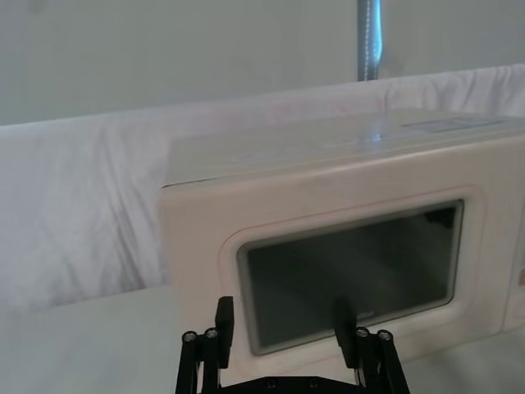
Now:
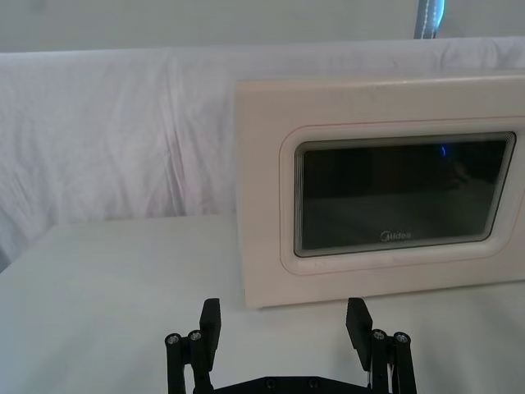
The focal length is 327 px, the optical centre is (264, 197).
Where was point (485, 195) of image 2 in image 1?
[442, 261]
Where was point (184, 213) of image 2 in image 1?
[142, 283]
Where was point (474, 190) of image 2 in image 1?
[431, 258]
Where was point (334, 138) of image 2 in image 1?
[277, 234]
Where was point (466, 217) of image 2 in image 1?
[427, 284]
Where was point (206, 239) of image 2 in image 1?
[163, 319]
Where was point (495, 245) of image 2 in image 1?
[459, 307]
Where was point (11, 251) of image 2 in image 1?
out of view
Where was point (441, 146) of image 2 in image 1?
[392, 222]
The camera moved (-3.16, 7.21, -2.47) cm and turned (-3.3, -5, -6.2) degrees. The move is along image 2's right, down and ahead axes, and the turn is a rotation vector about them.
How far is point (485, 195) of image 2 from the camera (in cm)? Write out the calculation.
In image 1: (442, 261)
Lens distortion: small
With the camera's turn undone = (442, 261) rotated by (3.3, 5, 6.2) degrees = (471, 266)
Disparity in y = 266 - 195 = 71 px
Pixels from centre = 266 - 197 = 69 px
Depth = (focal length * move down - pixels from centre * move ahead) / disparity = (327 * 7.21 - 69 * (-2.47)) / 71 = (2357.67 - (-170.43)) / 71 = 2528.1 / 71 = 35.6 cm
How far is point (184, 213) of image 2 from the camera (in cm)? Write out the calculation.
In image 1: (142, 283)
Lens distortion: small
With the camera's turn undone = (142, 283) rotated by (3.3, 5, 6.2) degrees = (168, 249)
Disparity in y = 249 - 213 = 36 px
Pixels from centre = 249 - 197 = 52 px
Depth = (focal length * move down - pixels from centre * move ahead) / disparity = (327 * 7.21 - 52 * (-2.47)) / 36 = (2357.67 - (-128.44)) / 36 = 2486.11 / 36 = 69.1 cm
